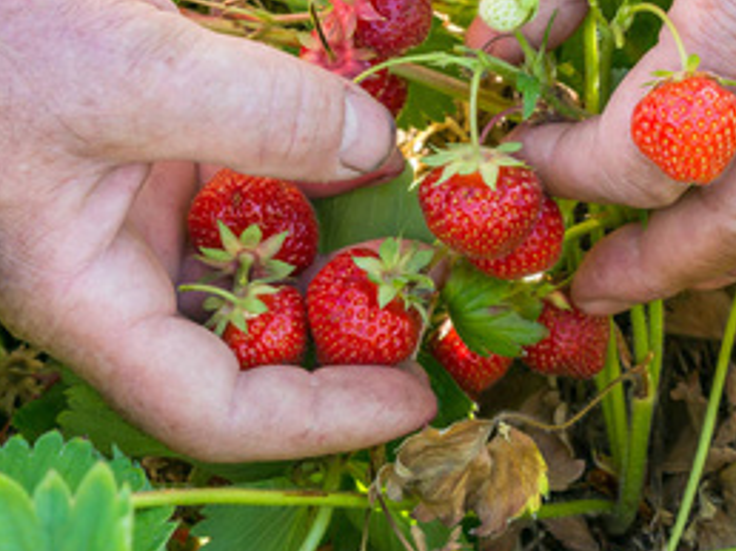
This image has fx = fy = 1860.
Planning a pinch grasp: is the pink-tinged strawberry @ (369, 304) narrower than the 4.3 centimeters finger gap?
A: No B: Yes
B

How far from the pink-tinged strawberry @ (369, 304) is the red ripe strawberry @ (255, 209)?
3.2 centimeters.

